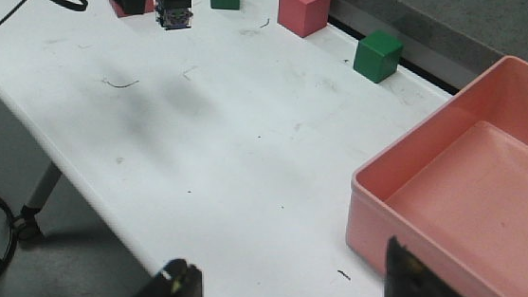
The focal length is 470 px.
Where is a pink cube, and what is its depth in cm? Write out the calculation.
Pixel: (304, 1)
Edges: (278, 3), (328, 11)
Apparent size = sqrt((328 - 278)^2 + (11 - 3)^2) = 51 px
Physical size: about 8.0 cm
Distance = focal length * physical size / apparent size = 470 * 8.0 / 51 = 73.7 cm
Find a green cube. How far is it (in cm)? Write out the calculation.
Pixel: (377, 49)
Edges: (367, 77), (387, 34)
Apparent size = sqrt((387 - 367)^2 + (77 - 34)^2) = 47 px
Physical size: about 6.6 cm
Distance = focal length * physical size / apparent size = 470 * 6.6 / 47 = 66.0 cm
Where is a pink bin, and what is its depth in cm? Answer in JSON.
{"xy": [481, 191], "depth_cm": 55.7}
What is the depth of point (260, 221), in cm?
51.1
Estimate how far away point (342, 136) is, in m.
0.610
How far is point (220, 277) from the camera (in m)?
0.464
